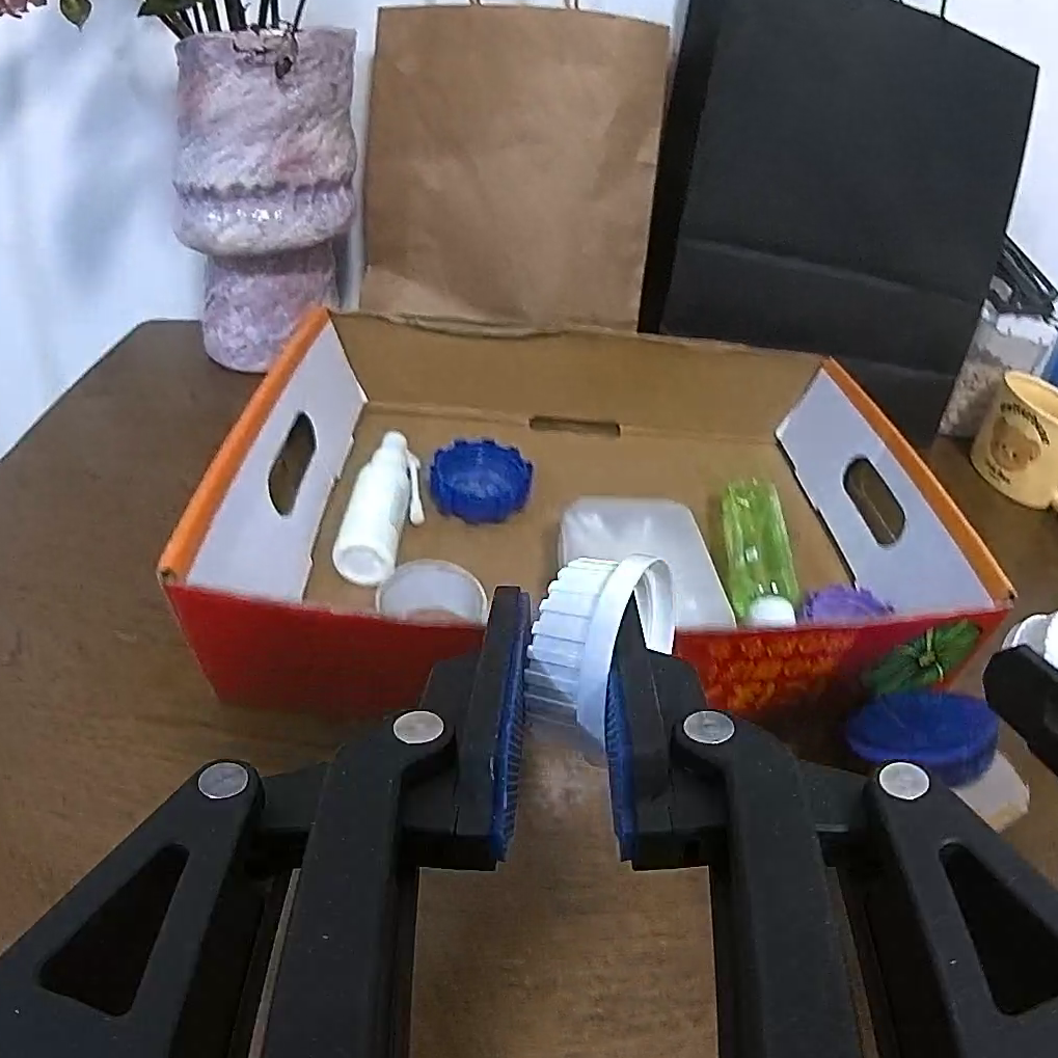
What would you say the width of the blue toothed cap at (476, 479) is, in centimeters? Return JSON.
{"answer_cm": 5.2}
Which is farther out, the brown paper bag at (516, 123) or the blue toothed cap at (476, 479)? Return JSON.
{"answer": "brown paper bag"}
